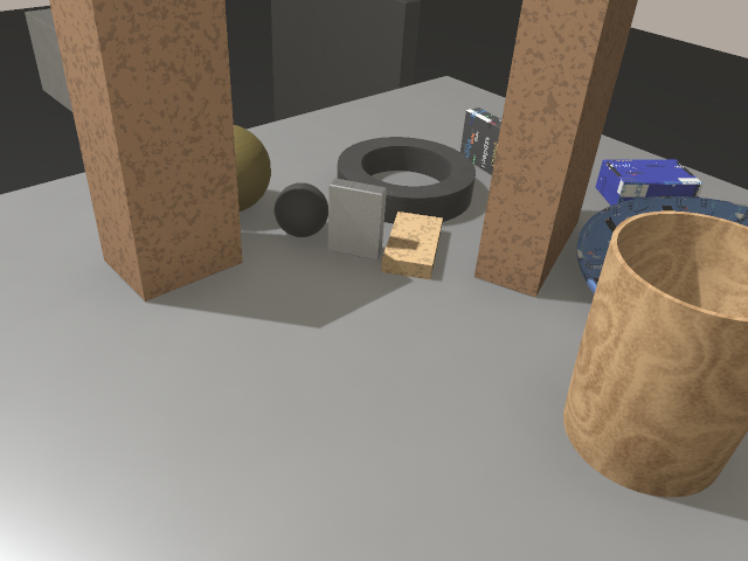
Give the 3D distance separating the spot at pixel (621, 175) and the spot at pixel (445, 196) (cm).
15.5

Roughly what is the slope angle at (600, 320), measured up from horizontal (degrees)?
89

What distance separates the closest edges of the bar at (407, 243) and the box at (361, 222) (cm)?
0.4

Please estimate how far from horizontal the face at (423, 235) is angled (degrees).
0

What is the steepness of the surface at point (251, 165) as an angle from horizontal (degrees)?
65

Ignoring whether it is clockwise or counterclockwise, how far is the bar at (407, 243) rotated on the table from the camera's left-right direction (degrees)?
79

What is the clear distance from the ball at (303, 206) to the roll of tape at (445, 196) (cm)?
3.4

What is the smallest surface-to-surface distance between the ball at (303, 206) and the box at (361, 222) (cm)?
0.6

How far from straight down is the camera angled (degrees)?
55

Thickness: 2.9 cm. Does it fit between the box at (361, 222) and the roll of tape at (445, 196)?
Yes.

